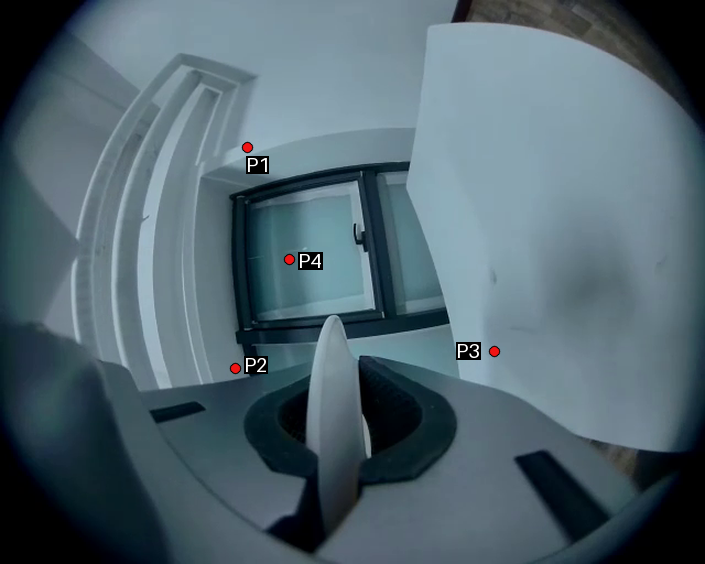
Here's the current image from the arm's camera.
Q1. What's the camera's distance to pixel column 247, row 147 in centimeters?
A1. Pixel column 247, row 147 has a depth from the camera of 58.0 centimetres.

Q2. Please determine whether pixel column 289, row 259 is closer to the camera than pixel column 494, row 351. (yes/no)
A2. No.

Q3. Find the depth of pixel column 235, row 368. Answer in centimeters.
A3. From the viewpoint of this photo, pixel column 235, row 368 is 77.9 centimetres away.

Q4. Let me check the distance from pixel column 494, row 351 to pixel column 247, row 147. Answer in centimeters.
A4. The segment joining pixel column 494, row 351 and pixel column 247, row 147 has a length of 113.8 centimetres.

